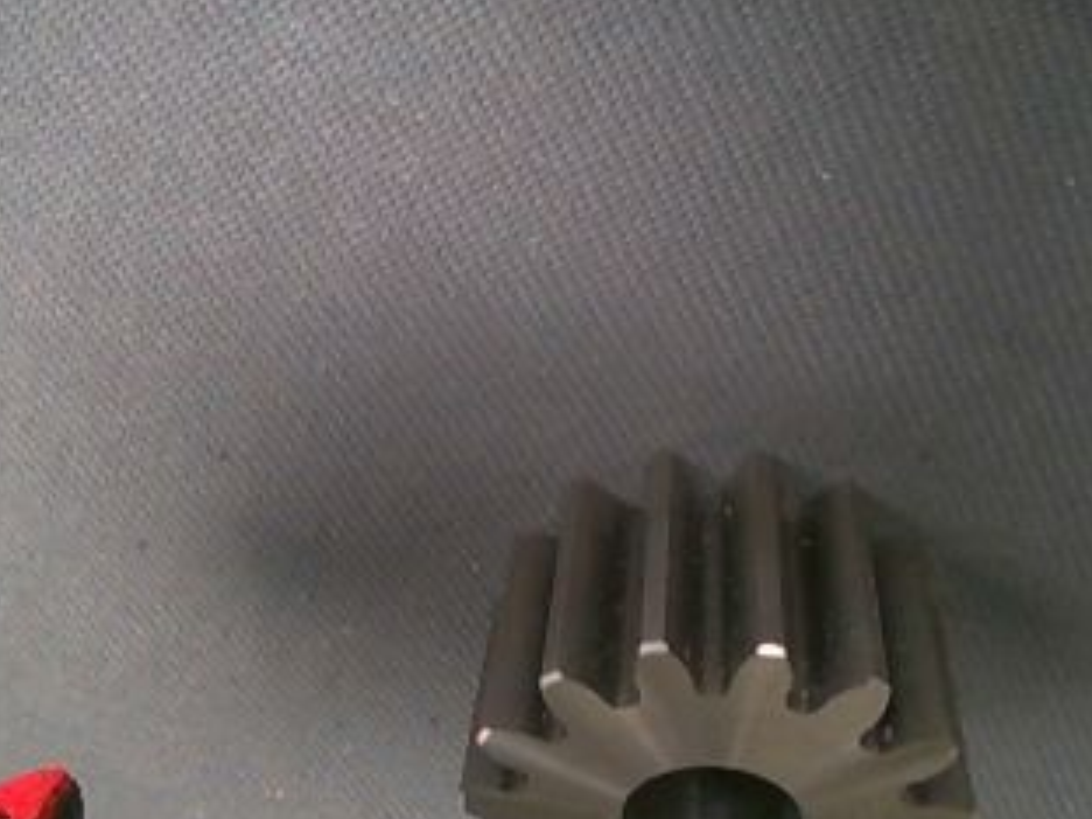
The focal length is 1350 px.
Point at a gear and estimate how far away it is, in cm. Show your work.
Location: (715, 761)
Edge pixels: (467, 754), (947, 674)
Size in the image = sqrt((947 - 467)**2 + (754 - 674)**2) = 487 px
Actual size ~ 3.9 cm
Distance from the camera = focal length * actual size / size in the image = 1350 * 3.9 / 487 = 10.8 cm
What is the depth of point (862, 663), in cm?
10.0
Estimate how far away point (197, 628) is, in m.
0.137
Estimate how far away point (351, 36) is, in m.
0.100
